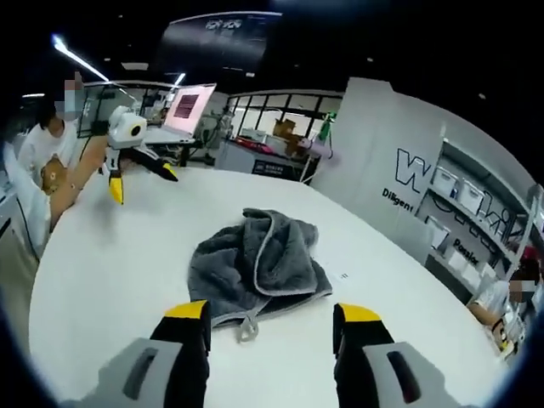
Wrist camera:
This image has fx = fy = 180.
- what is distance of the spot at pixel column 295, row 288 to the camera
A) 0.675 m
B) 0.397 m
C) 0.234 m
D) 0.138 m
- C
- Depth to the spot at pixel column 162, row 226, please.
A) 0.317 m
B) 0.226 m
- A
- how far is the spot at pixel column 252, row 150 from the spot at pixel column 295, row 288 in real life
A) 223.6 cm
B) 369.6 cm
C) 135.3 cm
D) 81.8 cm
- A
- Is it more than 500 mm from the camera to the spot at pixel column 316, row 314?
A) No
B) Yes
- A
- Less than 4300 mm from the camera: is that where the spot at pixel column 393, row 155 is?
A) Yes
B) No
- A
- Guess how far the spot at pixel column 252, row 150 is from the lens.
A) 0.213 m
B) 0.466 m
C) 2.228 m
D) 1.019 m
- C
